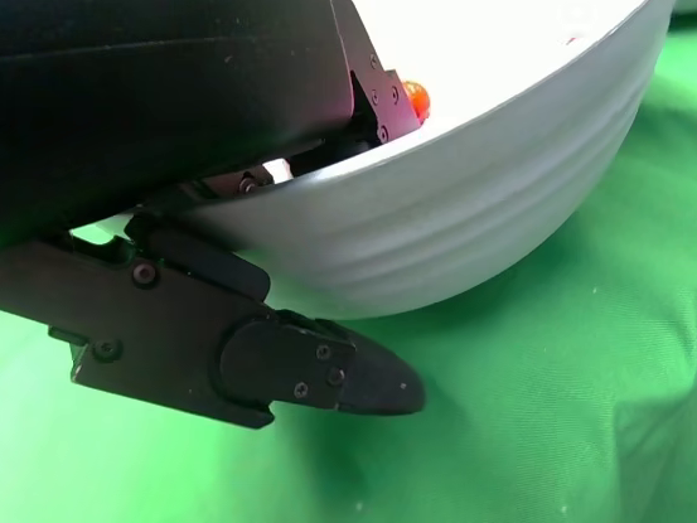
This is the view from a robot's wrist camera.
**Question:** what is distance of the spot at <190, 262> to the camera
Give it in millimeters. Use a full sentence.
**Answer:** Measured from the camera, the spot at <190, 262> is 99 mm away.

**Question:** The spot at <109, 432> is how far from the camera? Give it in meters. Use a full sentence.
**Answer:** The spot at <109, 432> appears at a camera distance of 0.198 m.

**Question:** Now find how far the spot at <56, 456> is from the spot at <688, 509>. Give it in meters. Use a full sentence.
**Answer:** Between the spot at <688, 509> and the spot at <56, 456>, the distance is 0.220 m.

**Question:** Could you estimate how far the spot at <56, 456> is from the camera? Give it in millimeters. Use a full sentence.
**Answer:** In this image, the depth of the spot at <56, 456> is roughly 201 mm.

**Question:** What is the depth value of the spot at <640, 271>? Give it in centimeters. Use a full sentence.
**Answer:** From where the picture was taken, the spot at <640, 271> is about 15.4 cm away.

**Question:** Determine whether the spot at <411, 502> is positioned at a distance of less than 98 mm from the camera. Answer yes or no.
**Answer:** no

